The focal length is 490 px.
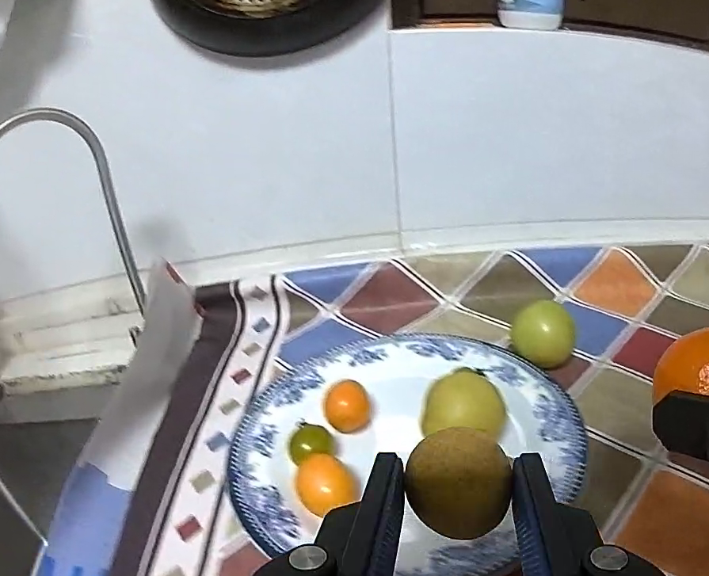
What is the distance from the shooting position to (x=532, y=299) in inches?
16.67

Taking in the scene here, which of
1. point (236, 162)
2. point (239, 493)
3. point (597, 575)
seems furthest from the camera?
point (236, 162)

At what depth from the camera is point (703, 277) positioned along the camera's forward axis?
40.3cm

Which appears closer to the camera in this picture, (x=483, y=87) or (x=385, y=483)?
(x=385, y=483)

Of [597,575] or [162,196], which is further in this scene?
[162,196]

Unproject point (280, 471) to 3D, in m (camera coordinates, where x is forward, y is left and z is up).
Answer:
(0.275, 0.047, -0.107)

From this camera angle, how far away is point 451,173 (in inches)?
16.72

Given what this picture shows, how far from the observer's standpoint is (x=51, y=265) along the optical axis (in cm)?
46.5

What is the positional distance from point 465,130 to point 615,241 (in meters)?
0.186

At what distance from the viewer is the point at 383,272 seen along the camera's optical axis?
433 millimetres

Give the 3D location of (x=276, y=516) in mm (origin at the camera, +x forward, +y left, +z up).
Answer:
(241, 47, -120)

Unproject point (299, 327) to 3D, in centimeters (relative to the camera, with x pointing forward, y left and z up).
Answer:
(44.0, 5.1, -3.5)

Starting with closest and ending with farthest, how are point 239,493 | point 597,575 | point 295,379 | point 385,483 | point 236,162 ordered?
point 597,575 → point 385,483 → point 239,493 → point 295,379 → point 236,162

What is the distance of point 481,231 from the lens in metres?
0.447

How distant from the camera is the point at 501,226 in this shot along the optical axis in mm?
445

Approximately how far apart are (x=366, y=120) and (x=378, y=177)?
52 millimetres

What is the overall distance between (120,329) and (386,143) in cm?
32.6

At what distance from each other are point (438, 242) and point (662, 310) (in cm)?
22.3

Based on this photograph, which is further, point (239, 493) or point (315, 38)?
point (315, 38)

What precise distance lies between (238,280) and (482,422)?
0.272m

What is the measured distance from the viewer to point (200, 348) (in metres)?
0.423

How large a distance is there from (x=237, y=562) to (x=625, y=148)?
464mm

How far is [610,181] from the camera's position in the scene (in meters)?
0.419
